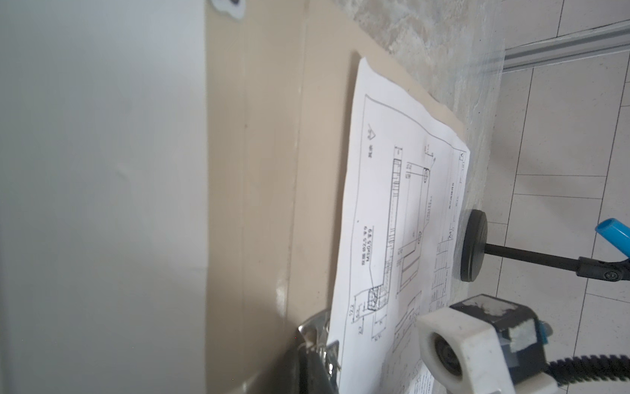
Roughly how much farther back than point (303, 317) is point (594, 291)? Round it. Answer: 37 cm.
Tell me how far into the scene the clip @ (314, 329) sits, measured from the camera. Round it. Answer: 10 cm.
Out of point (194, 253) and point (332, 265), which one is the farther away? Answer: Point (332, 265).
